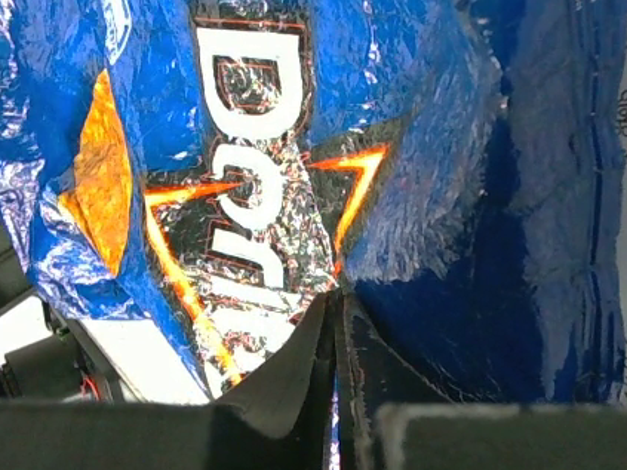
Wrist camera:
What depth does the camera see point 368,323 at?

Maybe 0.115m.

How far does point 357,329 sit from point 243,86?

Approximately 0.071m.

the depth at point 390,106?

That's 0.116m.

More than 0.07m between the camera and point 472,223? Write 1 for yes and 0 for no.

1

